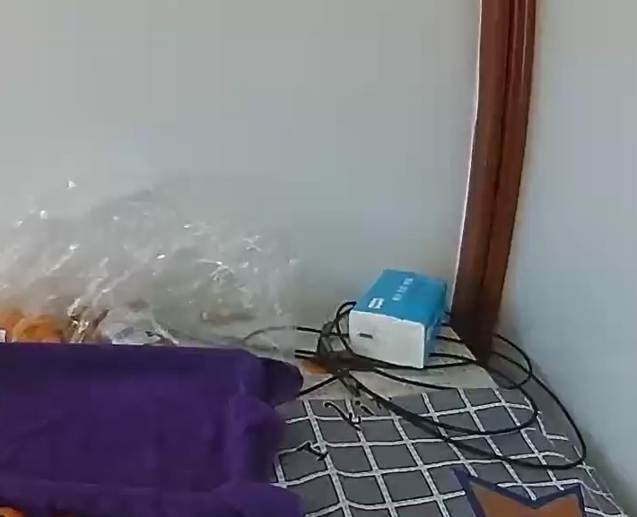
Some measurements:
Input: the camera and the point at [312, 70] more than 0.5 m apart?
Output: yes
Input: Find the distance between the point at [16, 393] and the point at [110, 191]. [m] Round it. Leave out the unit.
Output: 0.27
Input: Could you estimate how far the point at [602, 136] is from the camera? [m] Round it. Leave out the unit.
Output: 0.53
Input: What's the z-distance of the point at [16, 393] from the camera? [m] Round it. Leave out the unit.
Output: 0.49
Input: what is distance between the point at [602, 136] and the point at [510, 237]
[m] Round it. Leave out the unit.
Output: 0.23
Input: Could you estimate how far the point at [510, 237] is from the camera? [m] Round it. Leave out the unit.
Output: 0.72
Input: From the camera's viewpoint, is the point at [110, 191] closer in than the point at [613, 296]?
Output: no
